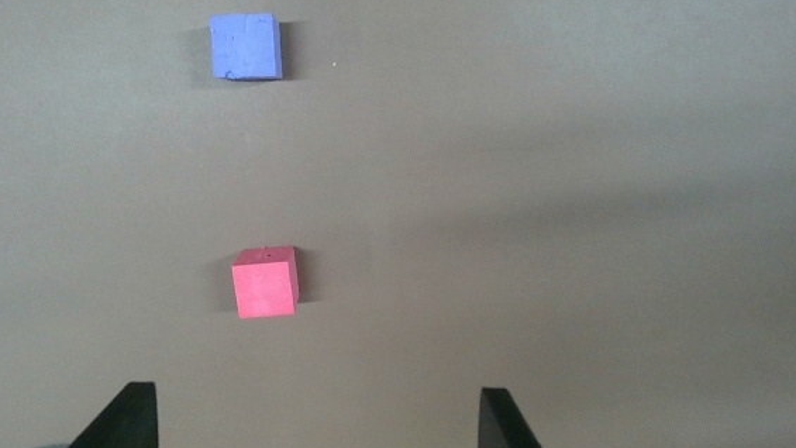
If the gripper needs to retreat from the pink cube at [266, 286], does it go left or right from the camera's viewpoint?
(a) left (b) right
Answer: b
One statement says the purple cube at [244, 37] is right of the image centre; another says it is left. Which should be rejected, the first or the second?
(a) the second (b) the first
Answer: b
Sweeping your gaze down the frame from its upper edge, which would you notice first, the purple cube at [244, 37] or the pink cube at [266, 286]?
(a) the purple cube (b) the pink cube
Answer: a
Is 'go left' good advice for getting the gripper to the purple cube at [244, 37], judging by the camera view?
(a) yes (b) no
Answer: a
